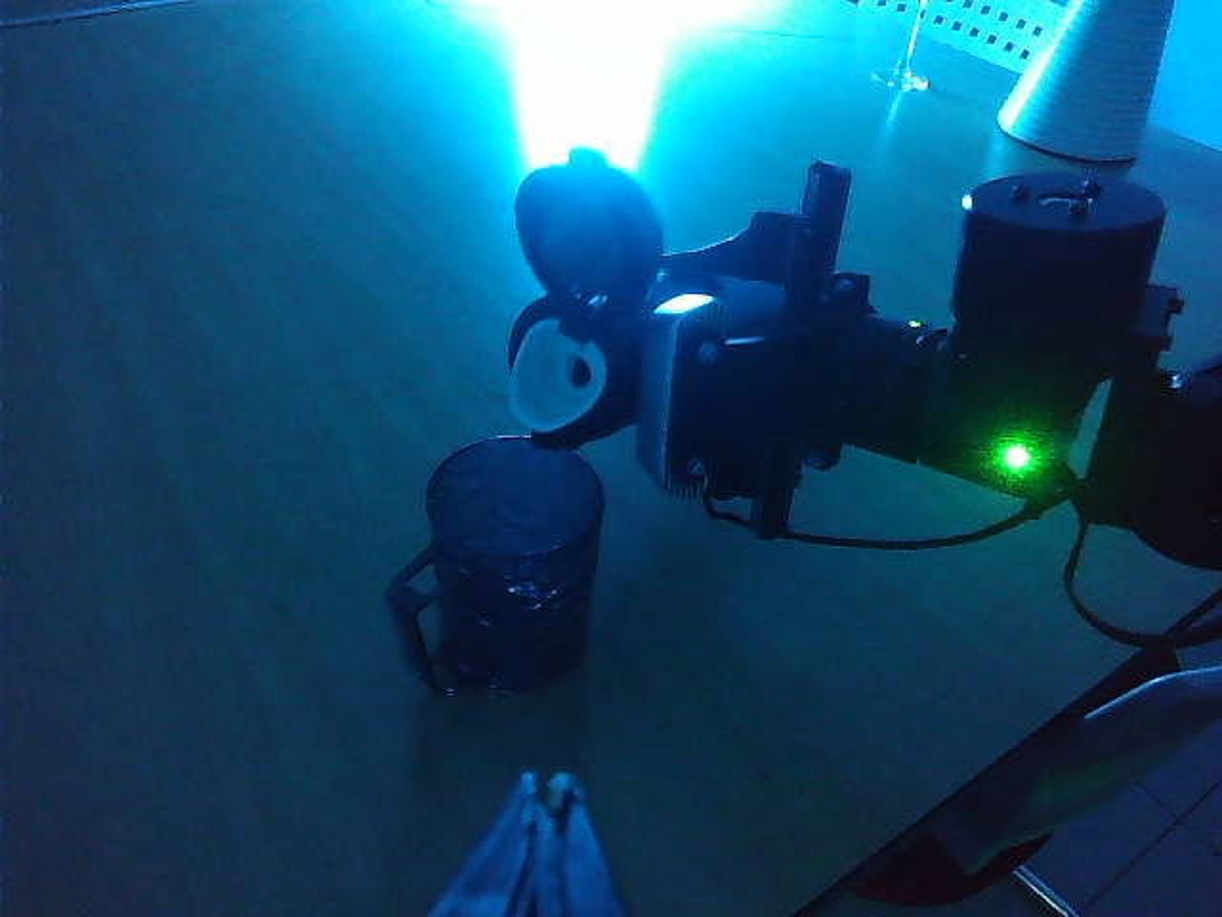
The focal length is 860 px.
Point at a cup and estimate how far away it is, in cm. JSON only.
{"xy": [512, 583], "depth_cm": 36.5}
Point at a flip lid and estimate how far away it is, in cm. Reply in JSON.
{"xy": [589, 230], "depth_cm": 32.2}
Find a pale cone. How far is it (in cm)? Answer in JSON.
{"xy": [1096, 77], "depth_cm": 97.6}
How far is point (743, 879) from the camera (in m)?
0.36
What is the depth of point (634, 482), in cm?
53.9
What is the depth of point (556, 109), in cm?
100.6
